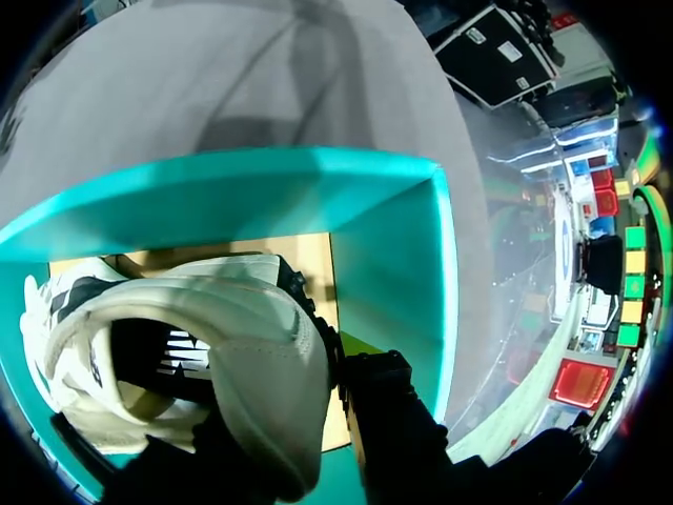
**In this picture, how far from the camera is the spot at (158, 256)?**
The camera is 6.2 in from the spot at (158, 256).

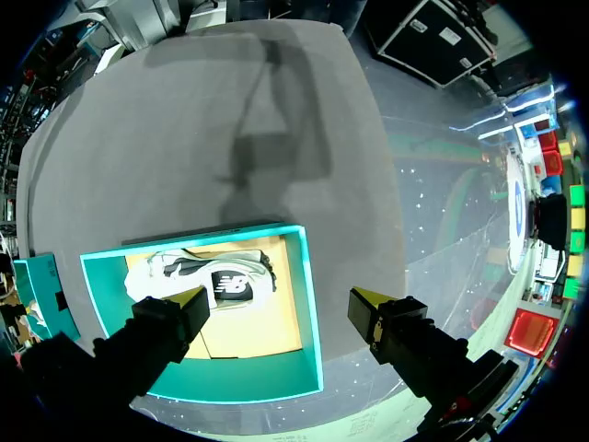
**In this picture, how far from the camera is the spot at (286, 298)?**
The camera is 14.4 in from the spot at (286, 298).

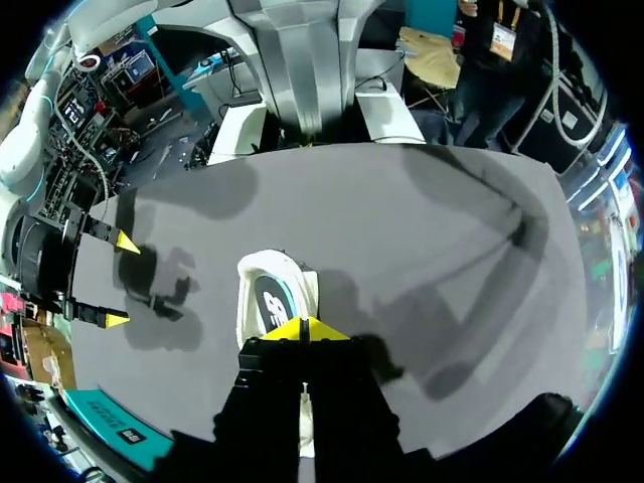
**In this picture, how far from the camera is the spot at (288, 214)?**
The camera is 13.7 in from the spot at (288, 214).

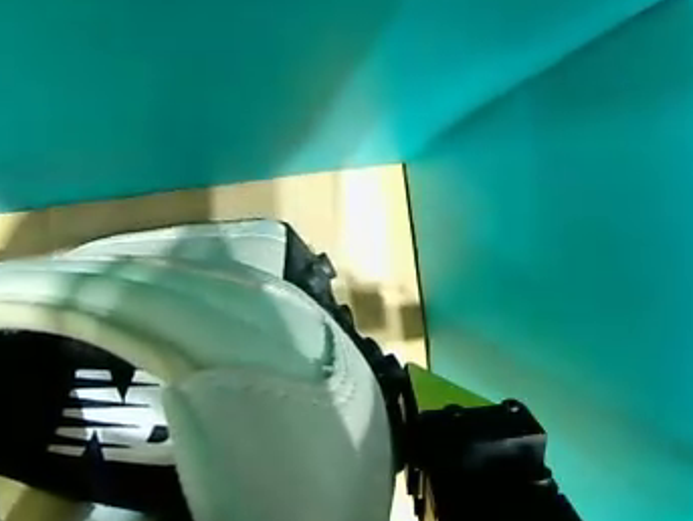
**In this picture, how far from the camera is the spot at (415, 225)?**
The camera is 6.5 in from the spot at (415, 225).

